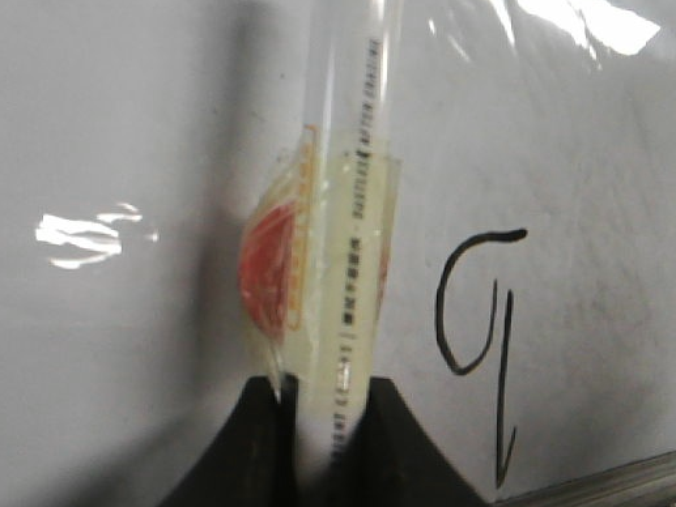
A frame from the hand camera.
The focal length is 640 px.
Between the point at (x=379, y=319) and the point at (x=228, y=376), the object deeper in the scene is the point at (x=379, y=319).
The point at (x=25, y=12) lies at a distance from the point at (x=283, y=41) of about 5.0 centimetres.
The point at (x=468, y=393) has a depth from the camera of 19.0 centimetres.
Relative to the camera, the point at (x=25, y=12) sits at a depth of 10.5 centimetres.
